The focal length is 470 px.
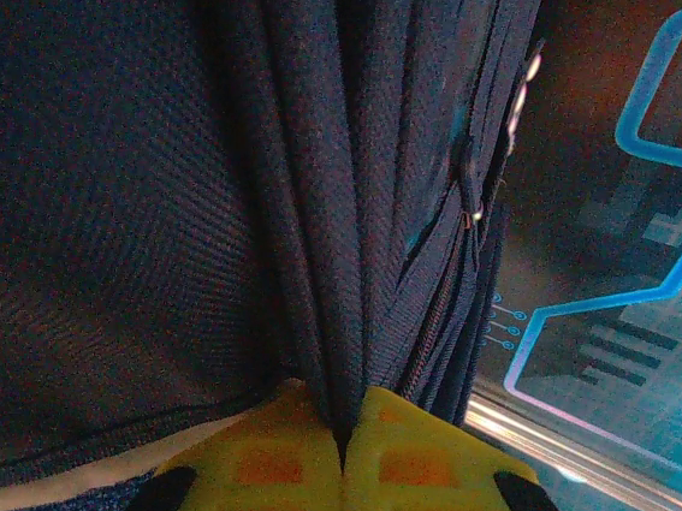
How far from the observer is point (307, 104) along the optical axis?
0.06 meters

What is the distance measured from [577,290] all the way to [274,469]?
585 millimetres

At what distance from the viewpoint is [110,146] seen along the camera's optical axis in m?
0.05

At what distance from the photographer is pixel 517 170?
0.50 meters

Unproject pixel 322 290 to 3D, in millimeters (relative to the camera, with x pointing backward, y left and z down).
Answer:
(-71, 3, 5)

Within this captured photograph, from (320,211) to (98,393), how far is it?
46mm

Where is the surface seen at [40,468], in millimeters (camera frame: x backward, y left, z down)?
(-76, 49, 35)

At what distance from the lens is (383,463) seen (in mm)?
67

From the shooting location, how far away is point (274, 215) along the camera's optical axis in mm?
66

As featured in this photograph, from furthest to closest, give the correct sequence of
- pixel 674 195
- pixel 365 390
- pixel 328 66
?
pixel 674 195 > pixel 365 390 > pixel 328 66

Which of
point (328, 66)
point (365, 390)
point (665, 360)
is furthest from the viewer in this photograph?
point (665, 360)

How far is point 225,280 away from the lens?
0.240 feet

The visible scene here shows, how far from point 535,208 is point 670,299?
17.6 cm

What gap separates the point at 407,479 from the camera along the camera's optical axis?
0.07 meters

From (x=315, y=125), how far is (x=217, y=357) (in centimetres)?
4.4

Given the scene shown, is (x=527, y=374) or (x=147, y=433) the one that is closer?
(x=147, y=433)

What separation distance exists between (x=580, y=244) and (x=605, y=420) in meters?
0.34

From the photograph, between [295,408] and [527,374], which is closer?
[295,408]

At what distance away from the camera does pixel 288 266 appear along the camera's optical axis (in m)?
0.07

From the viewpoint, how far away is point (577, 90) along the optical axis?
41.9 centimetres

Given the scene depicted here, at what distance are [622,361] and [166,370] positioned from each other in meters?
0.67

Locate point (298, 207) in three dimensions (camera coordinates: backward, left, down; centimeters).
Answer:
(-6.6, 0.6, -0.7)

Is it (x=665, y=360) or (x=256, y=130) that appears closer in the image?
(x=256, y=130)
